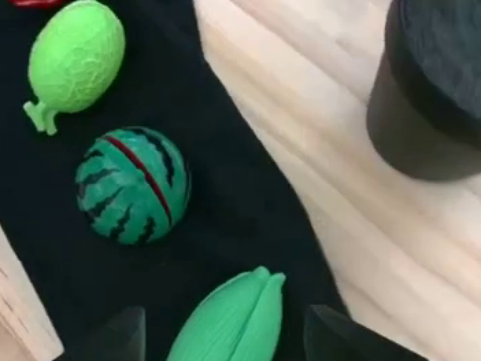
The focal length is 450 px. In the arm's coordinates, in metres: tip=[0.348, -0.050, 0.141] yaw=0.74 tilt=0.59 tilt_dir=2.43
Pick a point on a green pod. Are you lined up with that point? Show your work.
Green pod: pixel (224, 353)
Where the gripper would land: (230, 338)
Gap right in the picture ≈ -0.004 m
Gap up in the picture ≈ -0.007 m
Picture right, in the arm's axes = (cos(yaw), sin(yaw)) = (cos(0.74), sin(0.74)) = (0.738, 0.674)
Picture up, in the arm's axes = (-sin(yaw), cos(yaw)) = (-0.674, 0.738)
Move = gap right × picture right + gap up × picture up = -0.004 × (0.738, 0.674) + (-0.007) × (-0.674, 0.738) = (0.002, -0.008) m
Goal = tip + move = (0.348, -0.050) + (0.002, -0.008) = (0.350, -0.058) m
Distance to move = √(0.002² + (-0.008)²) = 0.008 m
Lined up (within 0.02 m)? 0.008 < 0.02, so yes
